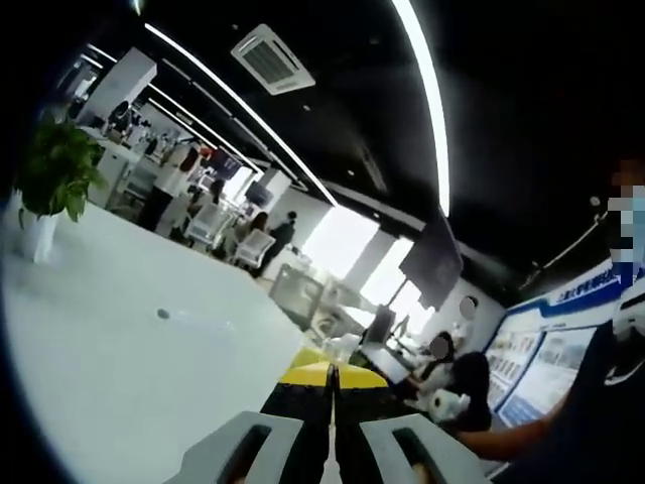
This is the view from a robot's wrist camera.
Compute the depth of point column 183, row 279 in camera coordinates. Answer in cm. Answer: Estimated at 65.4 cm.
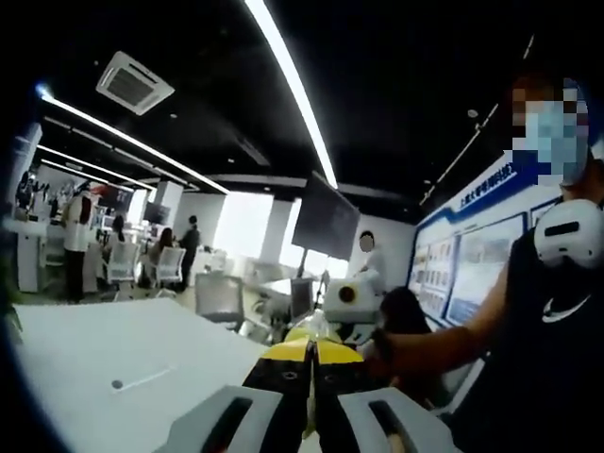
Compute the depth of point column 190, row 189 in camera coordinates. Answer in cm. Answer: Estimated at 547.3 cm.
